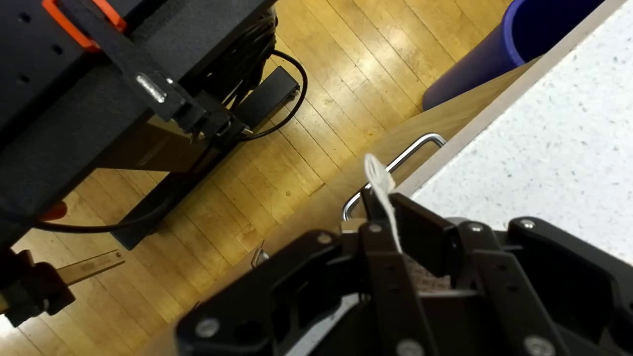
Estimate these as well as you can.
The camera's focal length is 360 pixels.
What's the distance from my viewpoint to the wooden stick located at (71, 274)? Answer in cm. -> Roughly 33.4 cm.
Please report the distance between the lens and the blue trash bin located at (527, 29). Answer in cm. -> Roughly 67.5 cm.
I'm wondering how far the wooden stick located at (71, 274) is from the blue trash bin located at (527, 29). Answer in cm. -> Roughly 79.4 cm.
